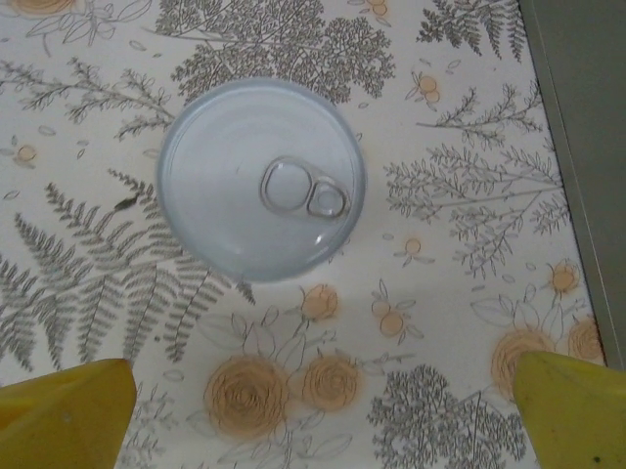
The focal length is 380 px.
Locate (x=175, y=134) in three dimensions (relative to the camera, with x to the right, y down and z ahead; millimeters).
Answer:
(-50, -36, 135)

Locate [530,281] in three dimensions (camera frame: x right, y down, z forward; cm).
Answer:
(11.9, 2.6, 21.0)

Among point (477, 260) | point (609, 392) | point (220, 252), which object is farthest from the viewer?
point (477, 260)

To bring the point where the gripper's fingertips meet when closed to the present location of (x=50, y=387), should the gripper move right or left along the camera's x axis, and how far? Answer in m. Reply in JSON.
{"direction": "left", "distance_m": 0.055}

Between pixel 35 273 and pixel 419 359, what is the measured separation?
0.192 metres

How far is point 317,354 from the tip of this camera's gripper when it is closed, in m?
0.099

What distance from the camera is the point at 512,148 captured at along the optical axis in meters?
0.219

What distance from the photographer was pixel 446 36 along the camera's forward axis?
0.733ft

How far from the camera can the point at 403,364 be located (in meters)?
0.195

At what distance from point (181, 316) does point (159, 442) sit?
2.29 inches

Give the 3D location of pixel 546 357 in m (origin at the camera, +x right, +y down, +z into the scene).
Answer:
(0.051, 0.027, 0.084)

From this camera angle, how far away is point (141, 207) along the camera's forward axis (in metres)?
0.188

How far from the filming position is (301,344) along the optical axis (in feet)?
0.622

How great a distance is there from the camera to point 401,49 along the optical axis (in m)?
0.218

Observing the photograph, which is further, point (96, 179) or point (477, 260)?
point (477, 260)

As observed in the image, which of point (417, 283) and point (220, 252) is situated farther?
point (417, 283)

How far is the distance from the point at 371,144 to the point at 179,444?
178 mm

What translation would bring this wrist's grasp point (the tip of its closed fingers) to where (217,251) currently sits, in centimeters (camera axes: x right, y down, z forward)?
(-3.6, -2.9, 3.9)

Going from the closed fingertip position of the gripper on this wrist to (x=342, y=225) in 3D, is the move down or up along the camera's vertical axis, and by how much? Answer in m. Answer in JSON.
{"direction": "up", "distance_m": 0.038}

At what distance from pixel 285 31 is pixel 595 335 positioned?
9.54 inches

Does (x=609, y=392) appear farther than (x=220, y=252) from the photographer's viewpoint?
No

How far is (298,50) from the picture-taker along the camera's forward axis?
21.0 centimetres

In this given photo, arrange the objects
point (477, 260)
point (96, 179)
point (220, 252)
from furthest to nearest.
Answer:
point (477, 260) → point (96, 179) → point (220, 252)

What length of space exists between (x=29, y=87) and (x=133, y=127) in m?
0.054

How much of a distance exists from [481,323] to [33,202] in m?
0.235

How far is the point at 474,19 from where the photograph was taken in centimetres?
22.8

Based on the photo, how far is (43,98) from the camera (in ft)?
0.619
